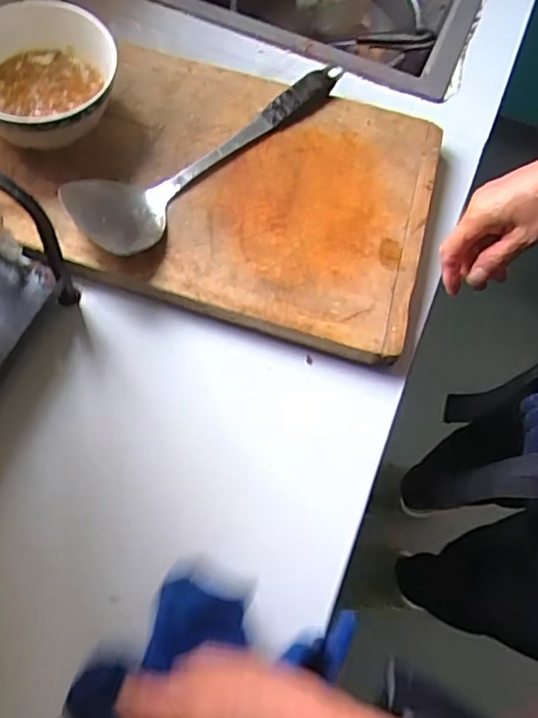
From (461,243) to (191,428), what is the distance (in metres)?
0.286

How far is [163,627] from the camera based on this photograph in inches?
16.41

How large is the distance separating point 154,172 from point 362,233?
214 millimetres

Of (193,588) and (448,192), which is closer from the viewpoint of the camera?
(193,588)

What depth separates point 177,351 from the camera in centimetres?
54.3

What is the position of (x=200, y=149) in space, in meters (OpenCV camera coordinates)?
(-0.070, -0.215, 0.588)

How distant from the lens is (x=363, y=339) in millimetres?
538

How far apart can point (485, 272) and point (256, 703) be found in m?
0.355

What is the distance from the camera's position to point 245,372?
556 millimetres

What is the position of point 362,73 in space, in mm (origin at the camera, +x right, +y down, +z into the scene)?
(109, -335, 682)

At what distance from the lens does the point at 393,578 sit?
118.4 cm

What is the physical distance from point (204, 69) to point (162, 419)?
38.4cm

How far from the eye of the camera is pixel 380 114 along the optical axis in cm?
63.8

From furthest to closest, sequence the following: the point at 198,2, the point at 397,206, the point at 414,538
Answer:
1. the point at 414,538
2. the point at 198,2
3. the point at 397,206

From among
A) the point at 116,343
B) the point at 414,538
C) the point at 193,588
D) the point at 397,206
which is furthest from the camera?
the point at 414,538

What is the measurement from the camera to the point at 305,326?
53.7 cm

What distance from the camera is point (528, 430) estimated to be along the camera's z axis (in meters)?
0.513

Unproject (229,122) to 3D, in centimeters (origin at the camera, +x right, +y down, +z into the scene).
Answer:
(-4.2, -25.1, 60.7)

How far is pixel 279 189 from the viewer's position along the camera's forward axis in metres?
0.587

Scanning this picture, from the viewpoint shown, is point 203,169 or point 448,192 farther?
point 448,192

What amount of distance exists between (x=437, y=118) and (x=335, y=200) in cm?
17.3

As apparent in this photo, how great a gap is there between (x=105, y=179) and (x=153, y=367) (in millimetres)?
193

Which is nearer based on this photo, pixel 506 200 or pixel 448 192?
pixel 506 200
